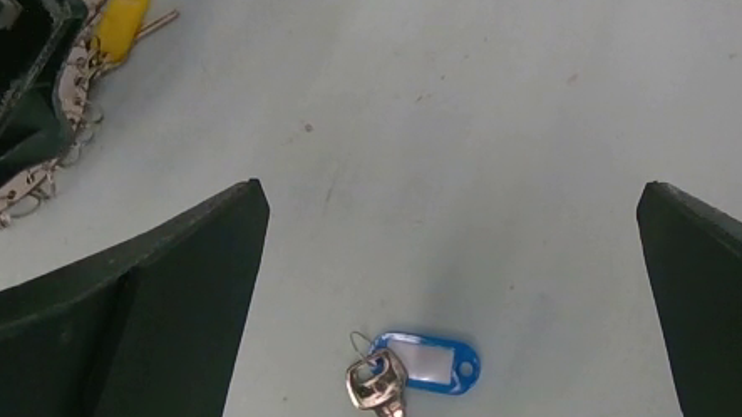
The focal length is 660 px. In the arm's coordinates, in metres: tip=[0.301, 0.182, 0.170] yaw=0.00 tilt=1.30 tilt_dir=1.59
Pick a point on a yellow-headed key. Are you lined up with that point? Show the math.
Yellow-headed key: pixel (126, 9)
Spot straight below the gripper: (491, 301)
Error right in the image ≈ -0.195 m
Error up in the image ≈ 0.158 m
Image right, in the arm's axes = (cos(yaw), sin(yaw)) = (cos(0.00), sin(0.00)) = (1.000, 0.000)
Image up, in the arm's axes = (-sin(yaw), cos(yaw)) = (0.000, 1.000)
Move = error right · image right + error up · image up = -0.195 · (1.000, 0.000) + 0.158 · (0.000, 1.000) = (-0.195, 0.158) m
Goal = tip + move = (0.301, 0.182) + (-0.195, 0.158) = (0.106, 0.340) m
Length of the move = √((-0.195)² + 0.158²) = 0.251 m
Lined up (within 0.02 m)? 0.251 ≥ 0.02, so no
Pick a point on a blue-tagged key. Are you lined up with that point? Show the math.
Blue-tagged key: pixel (443, 365)
Spot straight below the gripper: (491, 301)
Error right in the image ≈ -0.022 m
Error up in the image ≈ -0.027 m
Image right, in the arm's axes = (cos(yaw), sin(yaw)) = (cos(0.00), sin(0.00)) = (1.000, 0.000)
Image up, in the arm's axes = (-sin(yaw), cos(yaw)) = (0.000, 1.000)
Move = error right · image right + error up · image up = -0.022 · (1.000, 0.000) + (-0.027) · (0.000, 1.000) = (-0.022, -0.027) m
Goal = tip + move = (0.301, 0.182) + (-0.022, -0.027) = (0.279, 0.155) m
Length of the move = √((-0.022)² + (-0.027)²) = 0.035 m
Lined up (within 0.02 m)? 0.035 ≥ 0.02, so no
